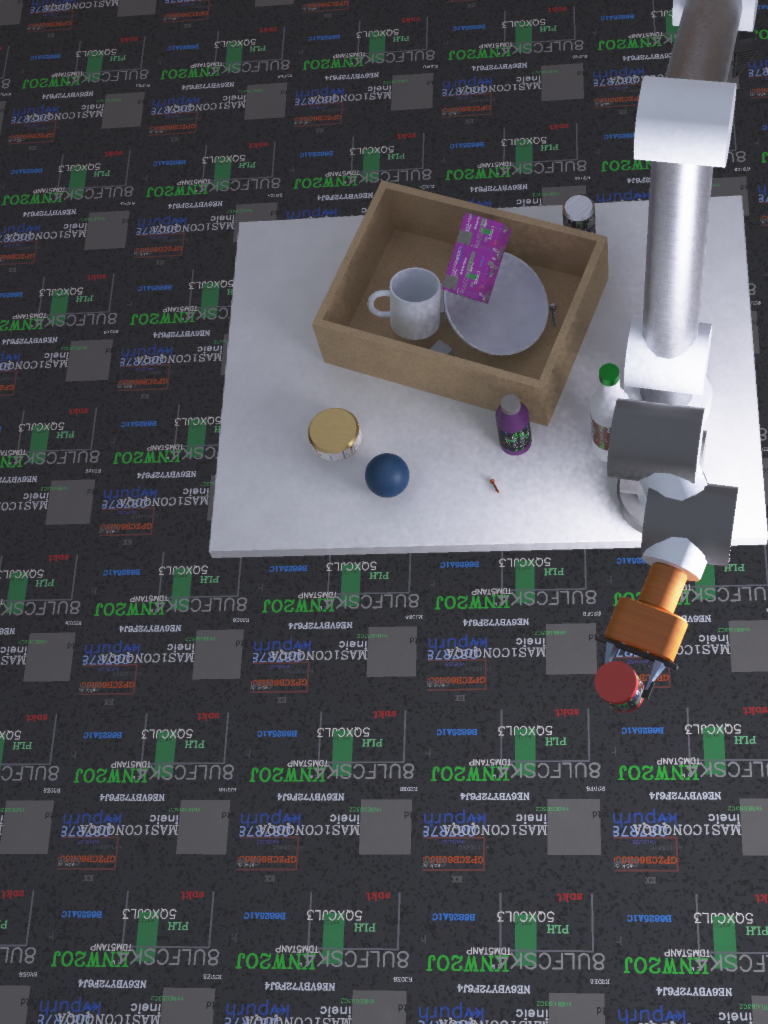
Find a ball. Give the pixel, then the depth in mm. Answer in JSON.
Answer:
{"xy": [387, 475], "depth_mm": 2540}

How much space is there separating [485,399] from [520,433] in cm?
10.9

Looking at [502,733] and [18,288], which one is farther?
[18,288]

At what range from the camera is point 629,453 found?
2.118m

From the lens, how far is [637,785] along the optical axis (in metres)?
3.236

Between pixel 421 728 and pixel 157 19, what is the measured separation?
2.132 m

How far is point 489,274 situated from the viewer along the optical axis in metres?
2.596

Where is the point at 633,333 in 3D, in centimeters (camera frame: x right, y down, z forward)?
(37.7, -27.0, 243.9)

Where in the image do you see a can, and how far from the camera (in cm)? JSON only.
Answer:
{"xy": [334, 434], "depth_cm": 262.3}

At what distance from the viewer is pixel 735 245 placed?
2717 millimetres

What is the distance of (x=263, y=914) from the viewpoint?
3225 millimetres

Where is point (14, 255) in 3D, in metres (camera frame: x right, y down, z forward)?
(-0.925, -0.642, 4.041)

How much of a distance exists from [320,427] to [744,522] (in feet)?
2.271

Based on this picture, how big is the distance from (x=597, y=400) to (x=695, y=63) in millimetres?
522

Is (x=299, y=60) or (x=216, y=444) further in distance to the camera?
(x=299, y=60)

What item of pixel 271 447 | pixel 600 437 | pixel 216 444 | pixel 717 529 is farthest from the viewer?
pixel 216 444

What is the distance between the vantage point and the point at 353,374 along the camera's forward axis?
8.889ft

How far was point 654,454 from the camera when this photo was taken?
2.110 metres

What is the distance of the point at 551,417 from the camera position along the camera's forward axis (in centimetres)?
262.0
